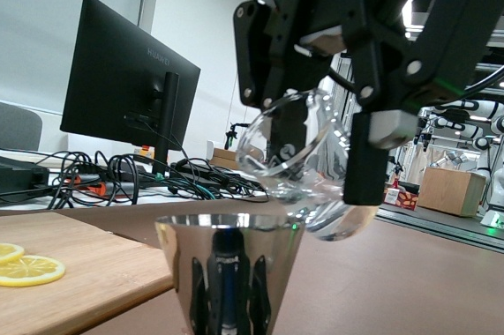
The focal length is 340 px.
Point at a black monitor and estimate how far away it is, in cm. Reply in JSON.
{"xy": [131, 88], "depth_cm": 97.8}
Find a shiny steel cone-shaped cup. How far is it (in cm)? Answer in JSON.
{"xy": [230, 261], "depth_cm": 8.3}
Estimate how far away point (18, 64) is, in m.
2.16
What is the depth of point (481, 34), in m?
0.18
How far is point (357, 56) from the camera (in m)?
0.20
